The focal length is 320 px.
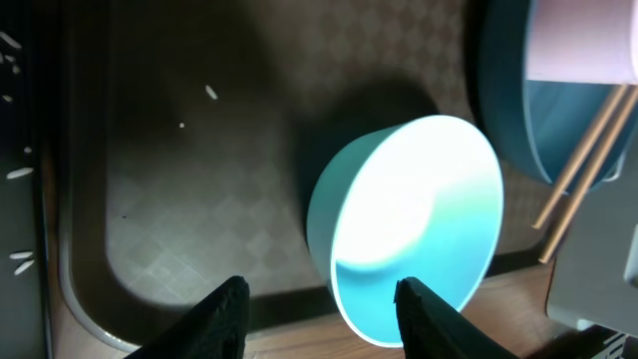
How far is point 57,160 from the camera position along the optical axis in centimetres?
11.7

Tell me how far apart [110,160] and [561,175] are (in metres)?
0.258

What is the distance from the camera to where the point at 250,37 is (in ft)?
0.479

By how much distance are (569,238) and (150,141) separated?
0.410 meters

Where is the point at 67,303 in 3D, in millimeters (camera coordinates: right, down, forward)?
(-95, 46, 120)

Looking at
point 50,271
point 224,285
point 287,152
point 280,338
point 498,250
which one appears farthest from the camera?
point 498,250

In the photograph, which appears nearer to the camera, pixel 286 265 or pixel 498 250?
pixel 286 265

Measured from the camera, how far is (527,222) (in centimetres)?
30.6

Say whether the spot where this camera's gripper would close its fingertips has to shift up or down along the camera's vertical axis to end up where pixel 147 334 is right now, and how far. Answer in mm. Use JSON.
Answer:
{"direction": "down", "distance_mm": 33}

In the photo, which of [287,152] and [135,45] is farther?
[287,152]

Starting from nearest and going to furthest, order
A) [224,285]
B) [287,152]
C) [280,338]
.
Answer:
1. [224,285]
2. [287,152]
3. [280,338]

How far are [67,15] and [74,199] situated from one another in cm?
6.6

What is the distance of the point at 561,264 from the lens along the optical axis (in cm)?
35.3

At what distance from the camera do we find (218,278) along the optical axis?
0.157 meters

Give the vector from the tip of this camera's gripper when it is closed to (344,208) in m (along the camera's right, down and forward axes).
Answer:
(0.010, -0.022, 0.038)

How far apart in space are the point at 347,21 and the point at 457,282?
0.161 m

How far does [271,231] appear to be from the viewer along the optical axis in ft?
0.550

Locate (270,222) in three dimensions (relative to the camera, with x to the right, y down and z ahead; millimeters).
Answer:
(-26, 22, 167)

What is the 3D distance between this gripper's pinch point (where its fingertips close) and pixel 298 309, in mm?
98

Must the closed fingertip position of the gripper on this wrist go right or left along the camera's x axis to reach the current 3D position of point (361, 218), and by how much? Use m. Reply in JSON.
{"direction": "right", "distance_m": 0.024}

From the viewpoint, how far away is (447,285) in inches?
7.57

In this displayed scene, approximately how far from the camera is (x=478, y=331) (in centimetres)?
6.4

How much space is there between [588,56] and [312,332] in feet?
0.724

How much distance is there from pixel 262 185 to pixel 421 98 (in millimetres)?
117

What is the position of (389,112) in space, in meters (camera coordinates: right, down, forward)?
(0.041, -0.041, 0.195)

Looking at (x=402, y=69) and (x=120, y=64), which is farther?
(x=402, y=69)

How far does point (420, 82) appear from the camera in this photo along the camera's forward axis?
0.204 meters
